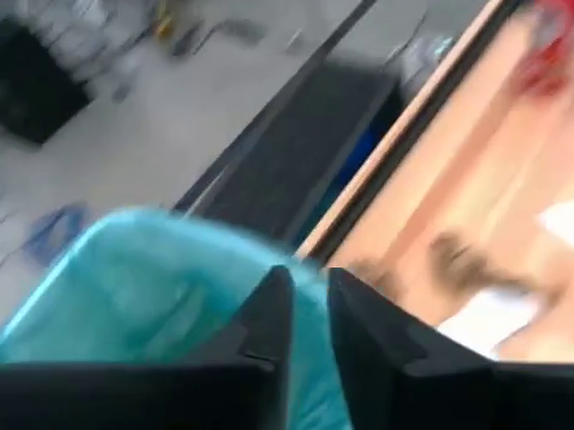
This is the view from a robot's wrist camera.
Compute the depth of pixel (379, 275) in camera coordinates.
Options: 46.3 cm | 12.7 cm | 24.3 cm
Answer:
46.3 cm
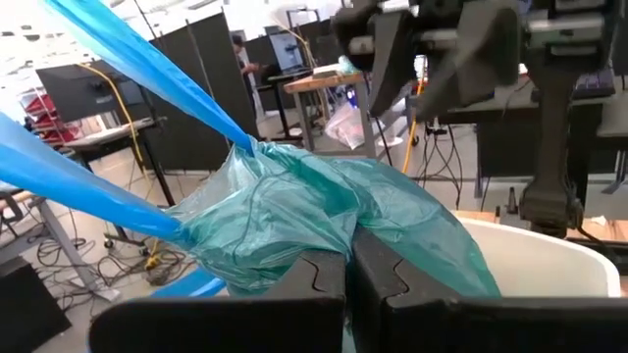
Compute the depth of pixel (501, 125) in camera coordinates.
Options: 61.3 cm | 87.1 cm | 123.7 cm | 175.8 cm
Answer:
87.1 cm
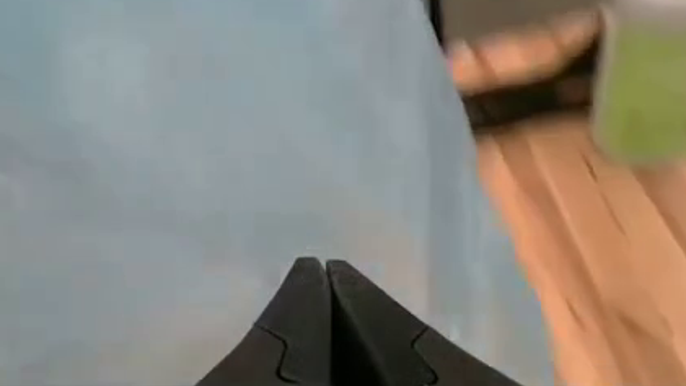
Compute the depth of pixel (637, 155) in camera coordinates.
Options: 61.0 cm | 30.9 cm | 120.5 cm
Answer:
61.0 cm
